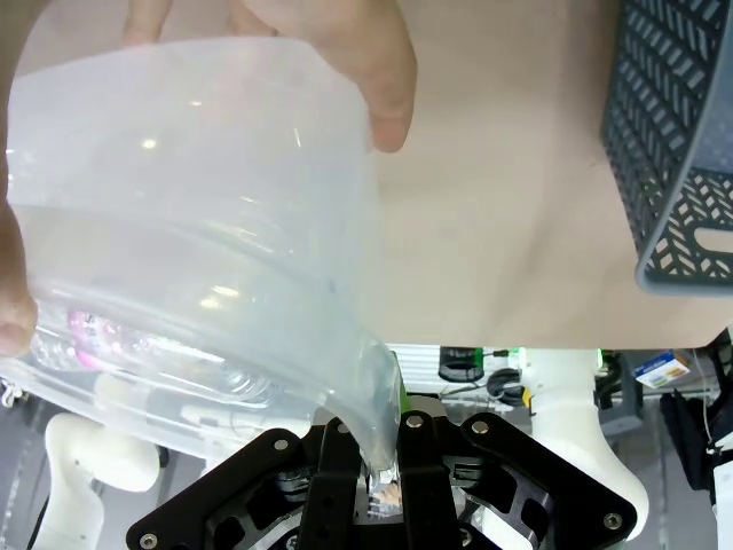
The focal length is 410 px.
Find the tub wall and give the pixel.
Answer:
(196, 206)

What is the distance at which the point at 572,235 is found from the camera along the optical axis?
1.131ft

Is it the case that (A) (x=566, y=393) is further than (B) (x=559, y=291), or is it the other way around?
(A) (x=566, y=393)

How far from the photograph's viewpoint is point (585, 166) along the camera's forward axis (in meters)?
0.284

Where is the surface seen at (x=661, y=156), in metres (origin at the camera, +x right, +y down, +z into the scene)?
(0.143, -0.062, 0.160)

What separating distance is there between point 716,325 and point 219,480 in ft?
2.001

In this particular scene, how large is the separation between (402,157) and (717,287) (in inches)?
9.67

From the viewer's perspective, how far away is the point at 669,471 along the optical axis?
77.50 inches

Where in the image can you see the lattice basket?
[676,150]

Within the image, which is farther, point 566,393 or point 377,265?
point 566,393

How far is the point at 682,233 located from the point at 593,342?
291 mm

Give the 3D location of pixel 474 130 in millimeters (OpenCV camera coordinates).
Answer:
(77, -110, 278)

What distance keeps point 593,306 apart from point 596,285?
1.55 inches

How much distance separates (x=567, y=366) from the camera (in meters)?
0.592

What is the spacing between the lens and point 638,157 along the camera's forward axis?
19.4 cm

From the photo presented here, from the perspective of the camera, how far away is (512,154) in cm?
28.9

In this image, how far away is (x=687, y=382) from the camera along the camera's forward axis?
2.026 m

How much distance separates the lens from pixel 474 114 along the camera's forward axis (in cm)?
26.7

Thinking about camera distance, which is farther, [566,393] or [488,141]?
[566,393]
